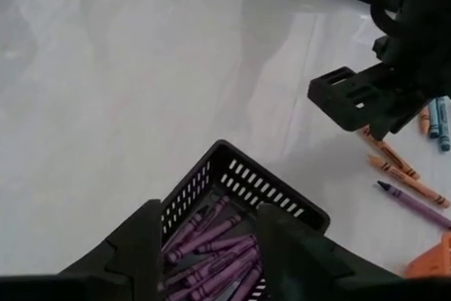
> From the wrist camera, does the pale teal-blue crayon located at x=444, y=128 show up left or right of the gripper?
Right.
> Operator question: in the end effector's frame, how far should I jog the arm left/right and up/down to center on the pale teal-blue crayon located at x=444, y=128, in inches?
It's 11.9 in right and 1.5 in down in the gripper's frame.
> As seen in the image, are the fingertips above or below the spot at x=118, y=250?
In the image, the fingertips are above the spot at x=118, y=250.
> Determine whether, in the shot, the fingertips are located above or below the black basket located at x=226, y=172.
In the shot, the fingertips are below the black basket located at x=226, y=172.
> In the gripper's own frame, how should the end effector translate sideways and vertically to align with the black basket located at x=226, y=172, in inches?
The in-plane displacement from the gripper axis to the black basket located at x=226, y=172 amounts to 1.4 in right and 2.3 in down.
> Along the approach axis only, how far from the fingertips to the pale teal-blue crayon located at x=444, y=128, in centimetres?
Approx. 26.9 cm.
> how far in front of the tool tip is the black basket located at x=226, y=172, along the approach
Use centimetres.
Roughly 18.2 cm.
